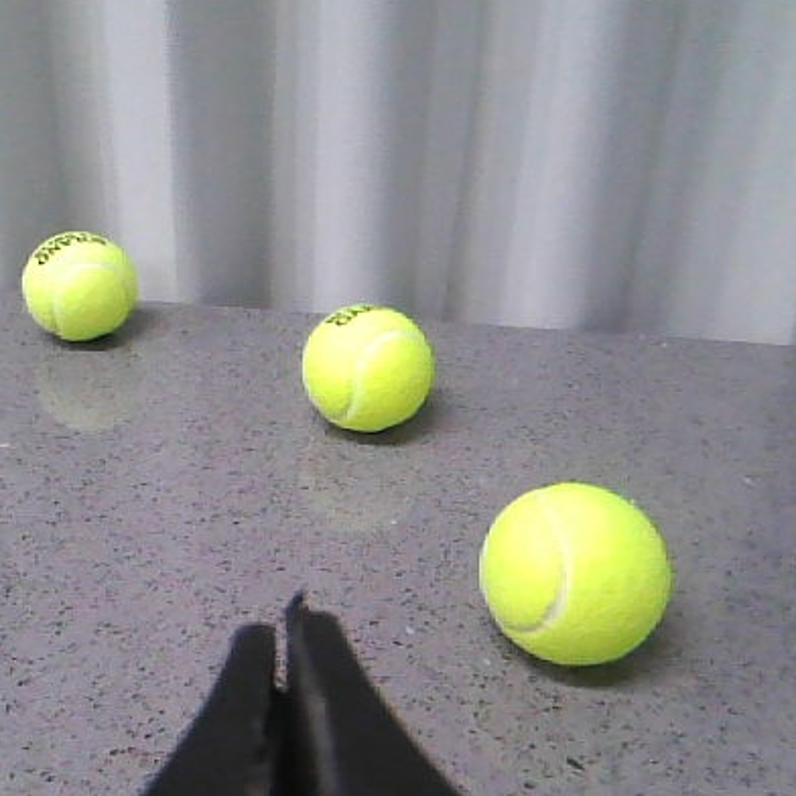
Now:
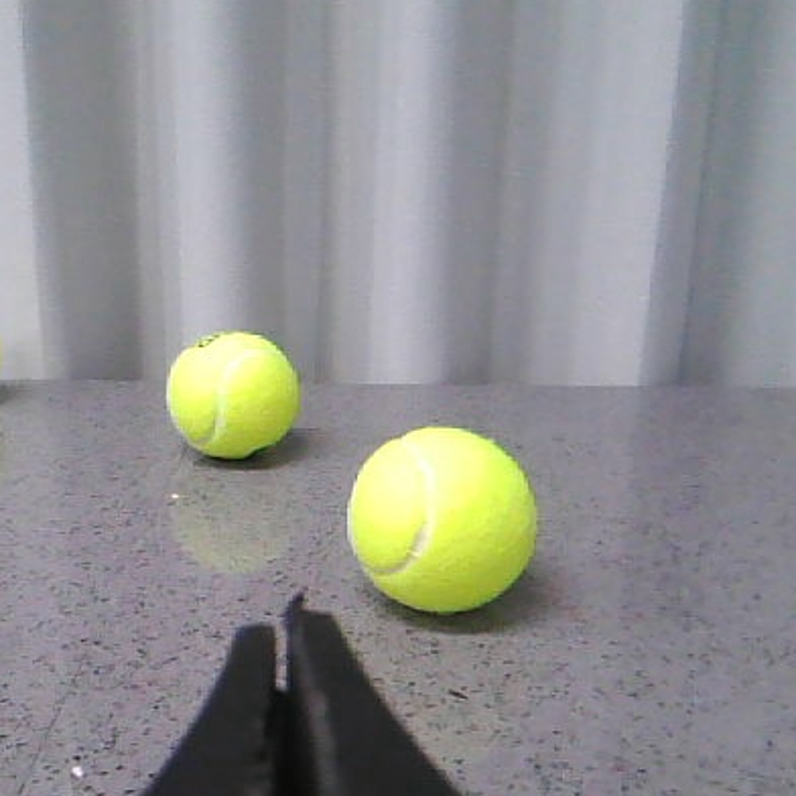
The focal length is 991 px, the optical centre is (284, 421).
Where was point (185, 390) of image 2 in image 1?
[321, 369]
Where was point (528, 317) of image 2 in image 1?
[677, 266]
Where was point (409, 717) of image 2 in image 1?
[527, 789]
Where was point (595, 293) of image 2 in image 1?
[754, 247]
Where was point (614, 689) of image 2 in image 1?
[726, 771]
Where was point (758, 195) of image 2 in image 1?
out of view
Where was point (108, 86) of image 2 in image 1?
[251, 8]
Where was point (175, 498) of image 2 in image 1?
[308, 480]
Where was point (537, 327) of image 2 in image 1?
[685, 277]
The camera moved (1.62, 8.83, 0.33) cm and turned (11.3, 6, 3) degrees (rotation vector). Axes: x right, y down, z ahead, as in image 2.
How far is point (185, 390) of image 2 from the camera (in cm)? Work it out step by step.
Match in image 1: (321, 369)
Lens distortion: small
Corrected for the turn = (321, 369) rotated by (-11.3, -6, -3) degrees = (219, 567)
Parallax in y = 567 - 390 = 177 px
Pixels from centre = 567 - 421 = 146 px
Depth = (focal length * move down - pixels from centre * move ahead) / parallax = (991 * 8.83 - 146 * 0.33) / 177 = (8750.53 - 48.18) / 177 = 8702.35 / 177 = 49.2 cm
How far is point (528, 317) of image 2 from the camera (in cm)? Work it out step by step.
Match in image 1: (677, 266)
Lens distortion: small
Corrected for the turn = (677, 266) rotated by (-11.3, -6, -3) degrees = (554, 448)
Parallax in y = 448 - 317 = 131 px
Pixels from centre = 448 - 421 = 27 px
Depth = (focal length * move down - pixels from centre * move ahead) / parallax = (991 * 8.83 - 27 * 0.33) / 131 = (8750.53 - 8.91) / 131 = 8741.62 / 131 = 66.7 cm
